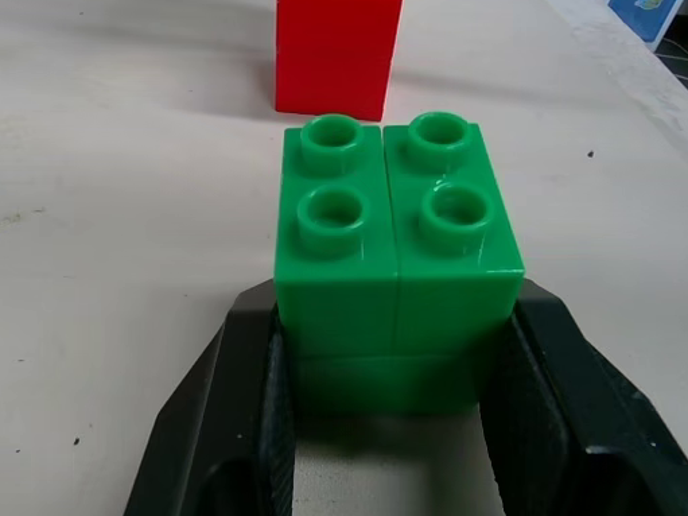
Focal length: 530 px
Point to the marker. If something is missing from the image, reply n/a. n/a
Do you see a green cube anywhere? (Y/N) Y.
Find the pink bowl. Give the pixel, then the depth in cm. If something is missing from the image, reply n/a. n/a
